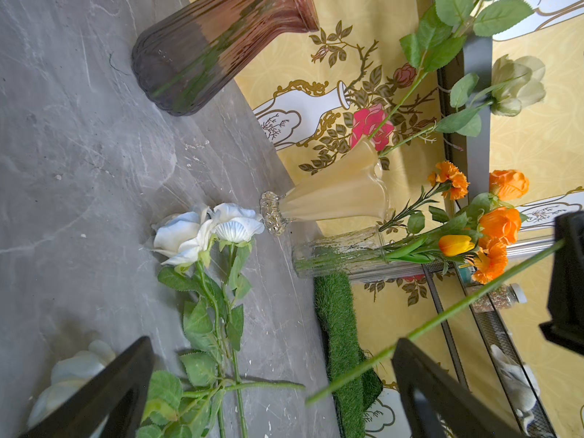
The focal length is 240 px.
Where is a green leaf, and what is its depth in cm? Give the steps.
Location: (200, 365)
Endpoints: (194, 352), (208, 385)
Apparent size = √((208 − 194)² + (385 − 352)²) = 36 px
True size ≈ 3.7 cm
Depth = focal length × true size / apparent size = 240 × 3.7 / 36 = 24.7 cm
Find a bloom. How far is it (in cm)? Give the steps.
Location: (509, 184)
Endpoints: (509, 170), (509, 200)
Apparent size = 200 − 170 = 30 px
True size ≈ 5.6 cm
Depth = focal length × true size / apparent size = 240 × 5.6 / 30 = 44.8 cm
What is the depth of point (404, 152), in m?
0.64
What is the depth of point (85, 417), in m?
0.07
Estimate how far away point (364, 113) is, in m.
0.59
